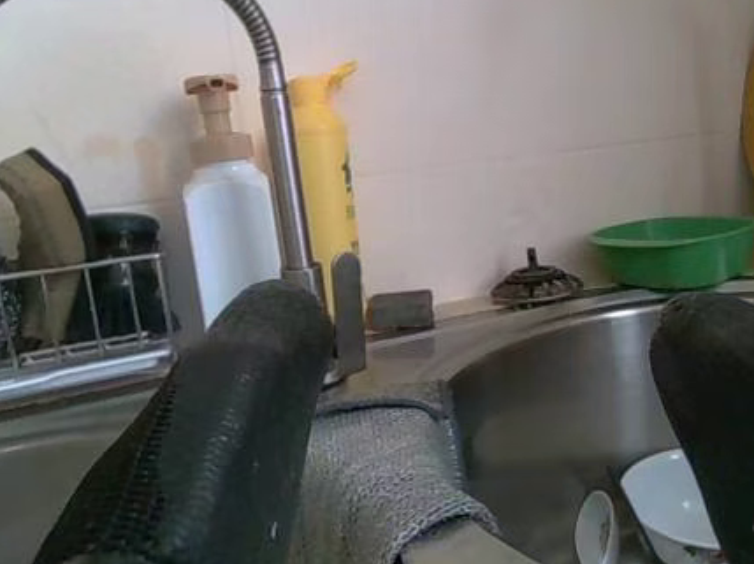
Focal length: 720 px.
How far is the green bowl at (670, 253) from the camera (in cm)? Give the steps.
Actual span ≈ 12.3 cm
Endpoints: (600, 253), (753, 253)
Span in pixels = 753 − 600 = 153 px
Distance = focal length × actual span / span in pixels = 720 × 12.3 / 153 = 57.9 cm
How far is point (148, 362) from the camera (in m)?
0.448
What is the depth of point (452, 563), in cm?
25.1
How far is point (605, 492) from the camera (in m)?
0.524
